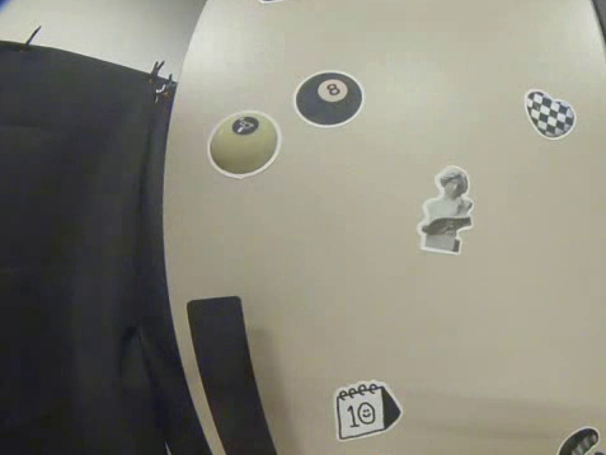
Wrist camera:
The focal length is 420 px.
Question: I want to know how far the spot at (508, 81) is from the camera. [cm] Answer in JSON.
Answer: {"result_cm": 25.8}

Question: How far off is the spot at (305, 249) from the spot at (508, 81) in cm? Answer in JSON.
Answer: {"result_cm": 19.9}

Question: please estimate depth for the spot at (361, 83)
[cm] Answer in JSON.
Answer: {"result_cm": 24.6}

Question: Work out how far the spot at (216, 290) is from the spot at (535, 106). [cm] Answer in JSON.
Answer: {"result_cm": 25.8}

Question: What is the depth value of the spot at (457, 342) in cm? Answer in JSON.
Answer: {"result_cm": 22.8}

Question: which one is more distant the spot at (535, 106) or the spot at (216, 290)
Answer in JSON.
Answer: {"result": "spot at (535, 106)"}

